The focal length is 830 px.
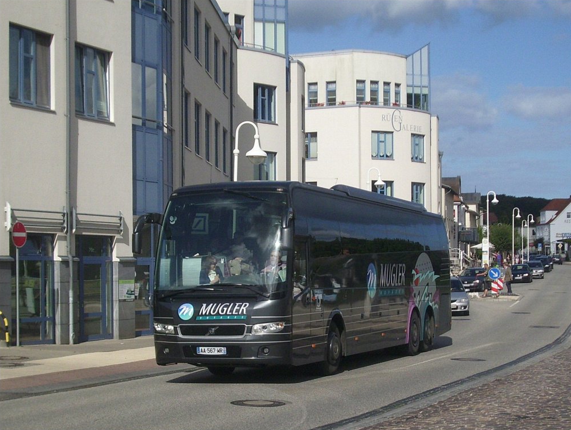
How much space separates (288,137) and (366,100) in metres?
20.3

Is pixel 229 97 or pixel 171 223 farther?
pixel 229 97

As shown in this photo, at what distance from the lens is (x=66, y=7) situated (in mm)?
21314

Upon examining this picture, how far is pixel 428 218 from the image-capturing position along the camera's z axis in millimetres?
22333

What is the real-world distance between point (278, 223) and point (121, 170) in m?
10.8

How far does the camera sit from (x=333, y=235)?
15.4 m

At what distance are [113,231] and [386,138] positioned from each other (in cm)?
4630

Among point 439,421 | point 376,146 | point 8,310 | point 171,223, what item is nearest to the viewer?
point 439,421

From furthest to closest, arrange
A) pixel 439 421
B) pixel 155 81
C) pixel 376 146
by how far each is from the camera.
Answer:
1. pixel 376 146
2. pixel 155 81
3. pixel 439 421

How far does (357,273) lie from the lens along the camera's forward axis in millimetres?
16465

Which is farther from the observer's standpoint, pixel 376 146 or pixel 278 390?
pixel 376 146

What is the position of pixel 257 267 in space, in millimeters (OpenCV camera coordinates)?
(-447, 836, 13181)

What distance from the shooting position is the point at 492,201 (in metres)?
60.7

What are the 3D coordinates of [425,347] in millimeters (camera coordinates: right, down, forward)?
(3503, 3290, 20708)

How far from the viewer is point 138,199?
24.4 meters

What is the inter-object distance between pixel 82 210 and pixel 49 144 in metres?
2.04

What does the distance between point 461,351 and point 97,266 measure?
984cm

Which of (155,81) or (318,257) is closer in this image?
(318,257)

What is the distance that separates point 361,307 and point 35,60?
10404 millimetres

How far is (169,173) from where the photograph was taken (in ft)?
88.1

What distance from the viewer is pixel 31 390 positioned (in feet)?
41.0

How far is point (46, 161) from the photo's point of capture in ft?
67.7

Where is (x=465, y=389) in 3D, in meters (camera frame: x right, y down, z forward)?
(2.65, 2.56, 12.19)
